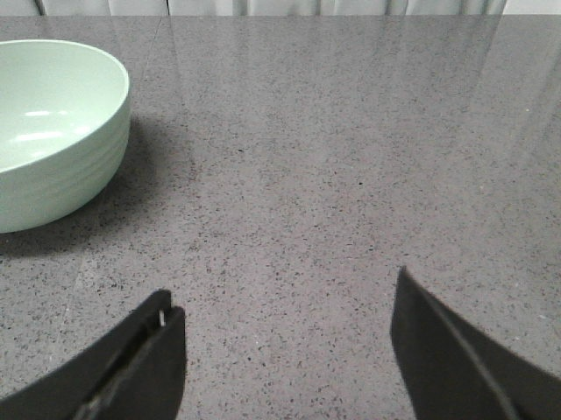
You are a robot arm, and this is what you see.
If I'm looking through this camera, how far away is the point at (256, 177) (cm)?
41.4 centimetres

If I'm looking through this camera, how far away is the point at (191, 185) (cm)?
40.3 centimetres

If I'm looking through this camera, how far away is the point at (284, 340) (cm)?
29.2 centimetres

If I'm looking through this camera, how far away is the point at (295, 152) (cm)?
44.5 centimetres

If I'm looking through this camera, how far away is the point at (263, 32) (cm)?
66.0 centimetres

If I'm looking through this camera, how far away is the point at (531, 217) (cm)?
38.5 centimetres

